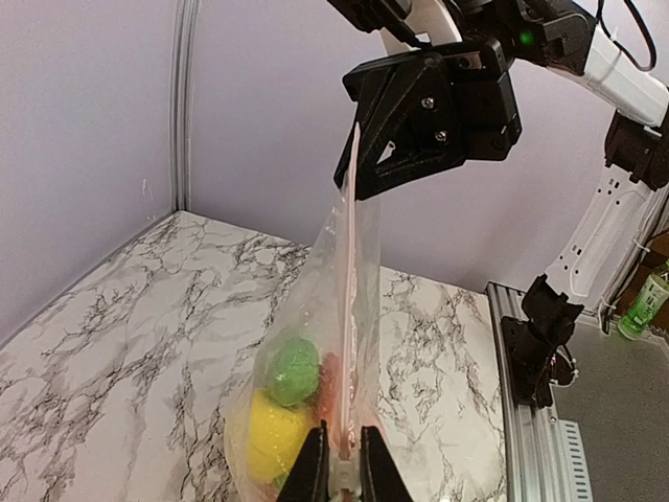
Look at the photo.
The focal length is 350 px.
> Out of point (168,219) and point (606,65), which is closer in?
point (606,65)
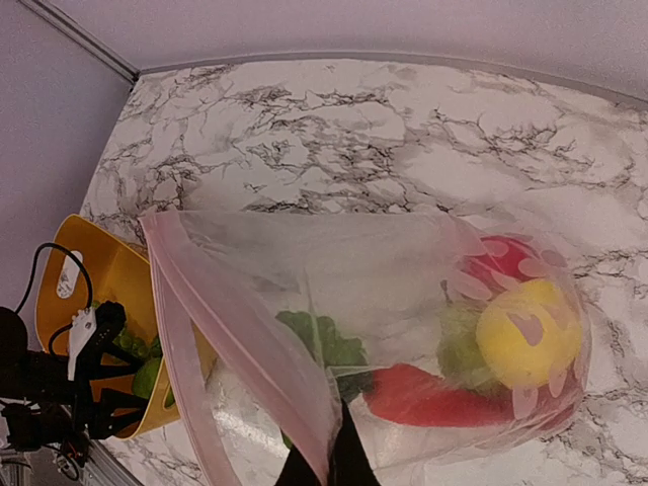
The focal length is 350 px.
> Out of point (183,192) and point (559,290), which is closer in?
point (559,290)
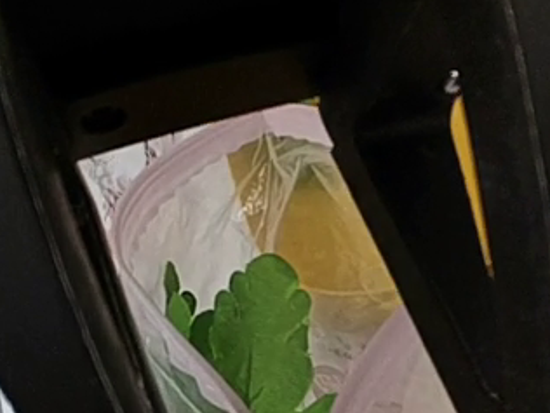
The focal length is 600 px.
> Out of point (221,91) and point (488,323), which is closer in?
point (488,323)
